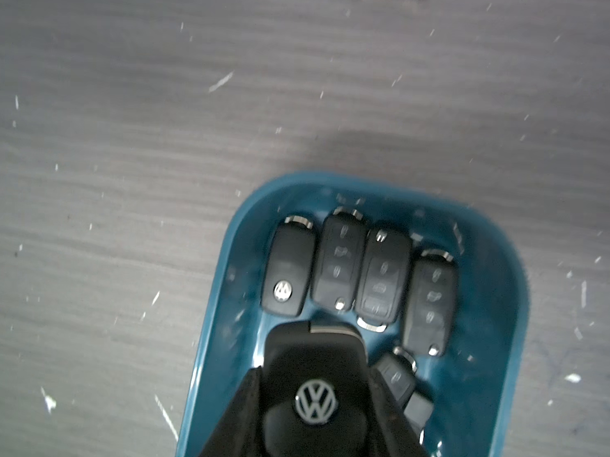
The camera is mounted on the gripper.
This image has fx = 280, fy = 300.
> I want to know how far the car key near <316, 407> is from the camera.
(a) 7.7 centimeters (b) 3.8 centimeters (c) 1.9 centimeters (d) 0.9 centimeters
a
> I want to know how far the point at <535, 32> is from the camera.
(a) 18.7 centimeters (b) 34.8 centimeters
a
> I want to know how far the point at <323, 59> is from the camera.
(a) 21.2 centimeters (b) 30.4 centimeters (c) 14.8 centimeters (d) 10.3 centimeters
a
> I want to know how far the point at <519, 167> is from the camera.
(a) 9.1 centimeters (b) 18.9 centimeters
b
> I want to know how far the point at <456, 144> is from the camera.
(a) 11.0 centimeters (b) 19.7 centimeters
b
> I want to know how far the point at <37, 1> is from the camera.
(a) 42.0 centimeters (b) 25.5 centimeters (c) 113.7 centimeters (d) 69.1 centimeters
b
